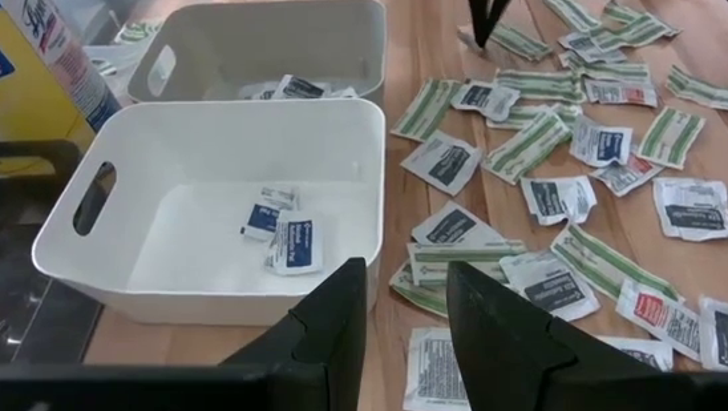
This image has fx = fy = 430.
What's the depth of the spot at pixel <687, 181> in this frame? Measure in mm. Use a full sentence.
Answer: The range from the camera to the spot at pixel <687, 181> is 329 millimeters.
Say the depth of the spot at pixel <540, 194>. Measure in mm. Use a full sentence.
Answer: From where the picture was taken, the spot at pixel <540, 194> is about 333 millimeters away.
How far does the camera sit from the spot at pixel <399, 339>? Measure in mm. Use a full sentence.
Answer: From the viewpoint of this photo, the spot at pixel <399, 339> is 273 millimeters away.
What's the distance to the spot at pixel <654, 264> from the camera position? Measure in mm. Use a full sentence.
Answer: The camera depth at the spot at pixel <654, 264> is 291 millimeters.
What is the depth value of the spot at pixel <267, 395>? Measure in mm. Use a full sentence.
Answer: The range from the camera to the spot at pixel <267, 395> is 34 millimeters.
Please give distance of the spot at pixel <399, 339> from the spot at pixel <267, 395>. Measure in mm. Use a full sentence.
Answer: In the real scene, the spot at pixel <399, 339> and the spot at pixel <267, 395> are separated by 252 millimeters, point to point.
